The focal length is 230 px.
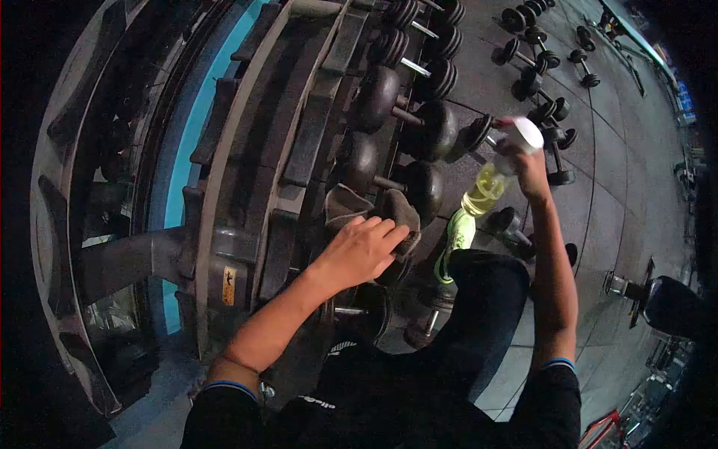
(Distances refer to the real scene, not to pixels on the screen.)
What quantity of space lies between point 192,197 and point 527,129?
1.767 feet

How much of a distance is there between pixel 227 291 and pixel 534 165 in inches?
22.57

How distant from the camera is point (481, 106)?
848 millimetres

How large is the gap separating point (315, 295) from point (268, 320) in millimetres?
82

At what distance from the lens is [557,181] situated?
0.749 meters

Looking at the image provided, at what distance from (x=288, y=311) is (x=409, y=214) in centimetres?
26.3

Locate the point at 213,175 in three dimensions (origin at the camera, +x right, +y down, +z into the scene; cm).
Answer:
(-23.5, -8.6, 31.2)

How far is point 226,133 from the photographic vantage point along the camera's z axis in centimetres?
30.6

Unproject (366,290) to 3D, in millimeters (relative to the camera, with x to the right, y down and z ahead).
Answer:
(24, 200, 741)

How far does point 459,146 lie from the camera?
828 millimetres

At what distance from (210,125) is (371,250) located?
350 millimetres

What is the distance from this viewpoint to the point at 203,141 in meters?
0.312

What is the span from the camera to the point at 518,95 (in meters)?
0.778

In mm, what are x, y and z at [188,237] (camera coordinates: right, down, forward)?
(-296, 15, 322)

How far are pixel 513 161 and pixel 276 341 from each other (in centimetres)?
47.1

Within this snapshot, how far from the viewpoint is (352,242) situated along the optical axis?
0.331m

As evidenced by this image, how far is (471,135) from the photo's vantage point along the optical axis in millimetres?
816

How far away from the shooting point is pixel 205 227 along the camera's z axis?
1.089ft
